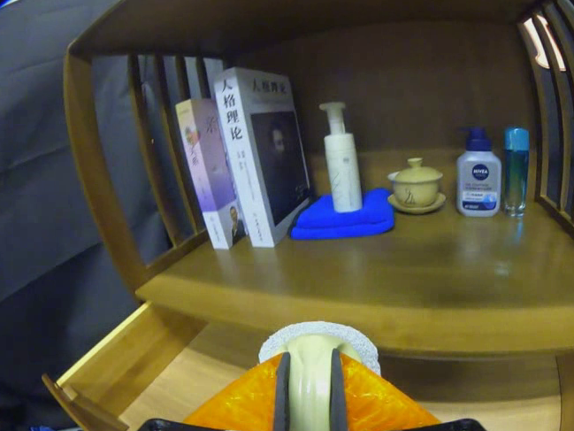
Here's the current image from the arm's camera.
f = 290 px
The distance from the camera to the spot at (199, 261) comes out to 38.3 centimeters.
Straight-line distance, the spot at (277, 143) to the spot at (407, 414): 38.7 centimeters.
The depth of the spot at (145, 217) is 84.3 centimeters.
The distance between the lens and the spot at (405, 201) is 38.5 centimeters.
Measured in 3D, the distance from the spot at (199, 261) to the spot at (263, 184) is 14.8 centimeters.
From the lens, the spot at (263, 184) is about 36.4 centimeters away.
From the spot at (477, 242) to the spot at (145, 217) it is 87.2 centimeters.
